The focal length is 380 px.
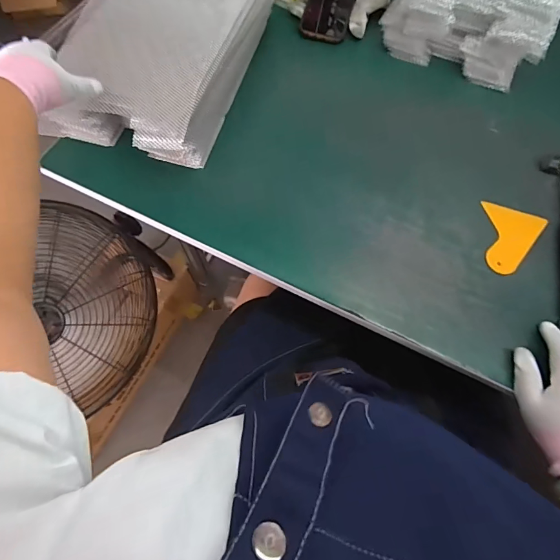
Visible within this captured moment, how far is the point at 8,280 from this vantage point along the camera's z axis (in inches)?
10.41

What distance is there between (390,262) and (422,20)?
0.385 meters

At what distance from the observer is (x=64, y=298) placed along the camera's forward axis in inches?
29.12

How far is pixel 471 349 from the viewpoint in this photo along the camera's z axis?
1.512 ft

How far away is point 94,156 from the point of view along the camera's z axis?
0.521m

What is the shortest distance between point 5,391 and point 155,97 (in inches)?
15.63

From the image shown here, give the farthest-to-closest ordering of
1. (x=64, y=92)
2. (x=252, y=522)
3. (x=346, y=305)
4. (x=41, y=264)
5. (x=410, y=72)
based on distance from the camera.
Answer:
1. (x=41, y=264)
2. (x=410, y=72)
3. (x=346, y=305)
4. (x=64, y=92)
5. (x=252, y=522)

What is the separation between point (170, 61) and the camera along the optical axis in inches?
19.09

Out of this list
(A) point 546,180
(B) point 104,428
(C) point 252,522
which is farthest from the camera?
(B) point 104,428

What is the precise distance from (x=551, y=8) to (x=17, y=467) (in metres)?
0.707

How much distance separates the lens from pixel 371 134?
0.554m

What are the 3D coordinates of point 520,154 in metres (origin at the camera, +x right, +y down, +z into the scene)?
(0.356, -0.191, 0.544)

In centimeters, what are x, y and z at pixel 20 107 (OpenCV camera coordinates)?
(-22.2, -15.0, 30.5)

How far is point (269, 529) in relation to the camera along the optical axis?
0.185 metres

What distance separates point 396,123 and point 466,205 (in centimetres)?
16.3

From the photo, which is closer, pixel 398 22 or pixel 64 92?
pixel 64 92

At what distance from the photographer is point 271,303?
0.582m

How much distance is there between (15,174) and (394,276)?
1.350ft

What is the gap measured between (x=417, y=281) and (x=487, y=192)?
0.178 meters

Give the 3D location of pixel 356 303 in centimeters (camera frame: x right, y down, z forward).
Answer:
(9.3, 2.2, 47.4)

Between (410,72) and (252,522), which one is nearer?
(252,522)

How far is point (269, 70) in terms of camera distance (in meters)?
0.599

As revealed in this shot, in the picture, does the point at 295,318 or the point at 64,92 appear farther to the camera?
the point at 295,318
